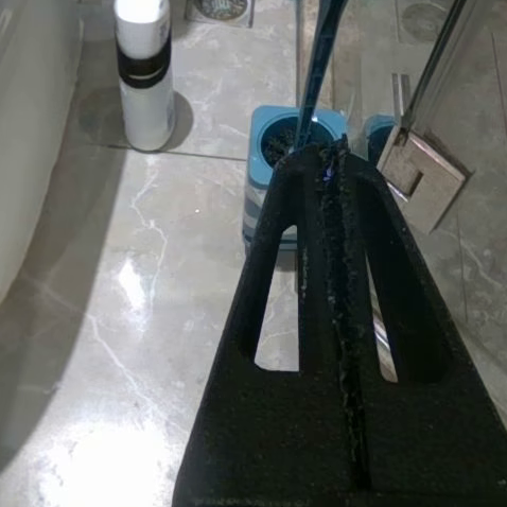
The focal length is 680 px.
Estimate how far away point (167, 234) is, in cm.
85.6
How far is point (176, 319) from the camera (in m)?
0.800
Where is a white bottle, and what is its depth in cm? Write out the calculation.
Location: (143, 2)
Endpoints: (118, 52), (170, 49)
Span in the image = sqrt((170 - 118)^2 + (52 - 49)^2) = 52 px
True span ≈ 5.8 cm
Depth = focal length * true span / span in the image = 680 * 5.8 / 52 = 75.8 cm
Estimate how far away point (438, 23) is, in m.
0.466
